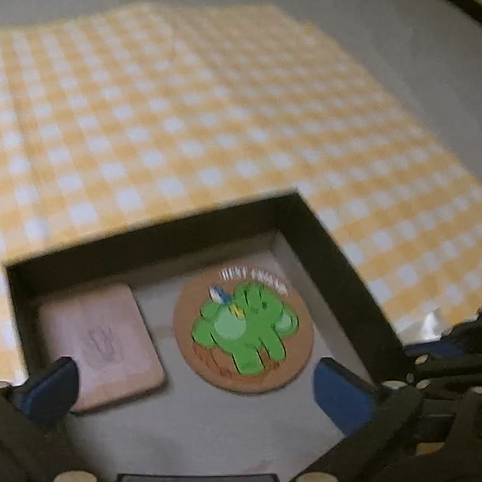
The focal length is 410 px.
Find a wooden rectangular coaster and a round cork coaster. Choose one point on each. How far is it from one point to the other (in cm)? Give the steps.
Wooden rectangular coaster: at (98, 328), depth ≈ 25.1 cm
Round cork coaster: at (241, 326), depth ≈ 27.5 cm
Gap across the image ≈ 9.2 cm
Depth gap = 27.5 - 25.1 = 2.4 cm
Total distance = sqrt(gap across the image^2 + depth gap^2) = sqrt(9.2^2 + 2.4^2) = 9.5 cm
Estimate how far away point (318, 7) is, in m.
0.678
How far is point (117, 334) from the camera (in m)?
0.252
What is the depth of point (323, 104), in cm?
46.9
